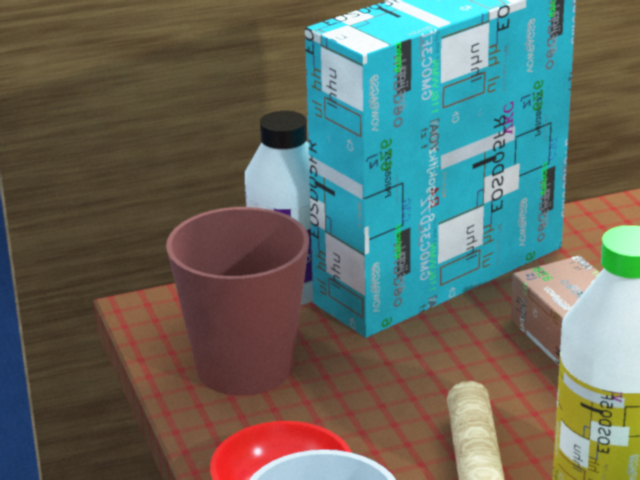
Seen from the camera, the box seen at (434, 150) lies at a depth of 104.2 centimeters.
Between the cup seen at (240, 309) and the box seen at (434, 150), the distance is 16.6 centimeters.
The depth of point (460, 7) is 103.0 centimeters.
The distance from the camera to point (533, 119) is 109.1 centimeters.
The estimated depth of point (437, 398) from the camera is 101.3 centimeters.
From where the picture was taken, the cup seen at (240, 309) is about 97.7 centimeters away.
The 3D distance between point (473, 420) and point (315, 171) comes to 20.0 centimeters.
